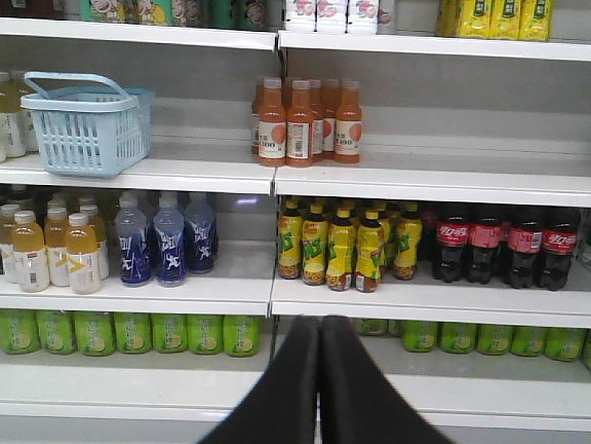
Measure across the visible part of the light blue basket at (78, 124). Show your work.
True size ≈ 25.4 cm
Endpoints: (32, 121), (150, 129)
Apparent size = √((150 − 32)² + (129 − 121)²) = 118 px
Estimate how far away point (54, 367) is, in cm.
132.6
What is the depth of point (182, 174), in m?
1.097
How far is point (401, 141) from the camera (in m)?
1.404
